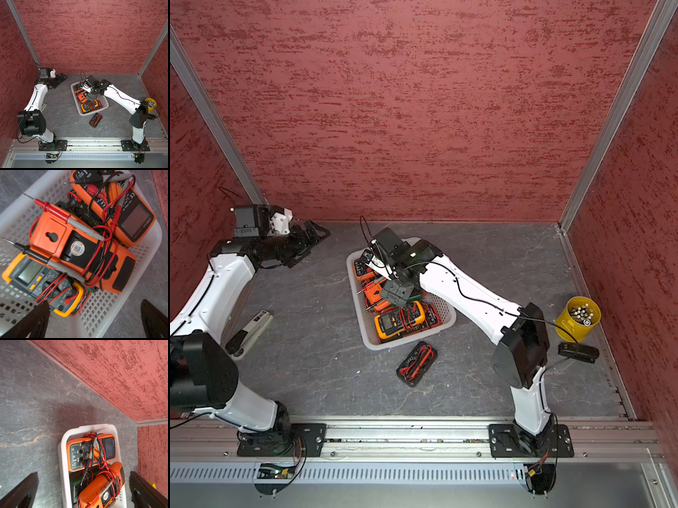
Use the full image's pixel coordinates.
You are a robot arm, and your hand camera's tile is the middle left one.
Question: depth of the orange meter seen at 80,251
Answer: 13.9 cm

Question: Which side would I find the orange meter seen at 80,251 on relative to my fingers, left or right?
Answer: left

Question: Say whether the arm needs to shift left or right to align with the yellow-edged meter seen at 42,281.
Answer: left

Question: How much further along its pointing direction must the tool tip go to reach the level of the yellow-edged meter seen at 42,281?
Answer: 7.1 cm

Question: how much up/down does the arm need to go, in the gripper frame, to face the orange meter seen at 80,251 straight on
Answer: 2.7 cm up

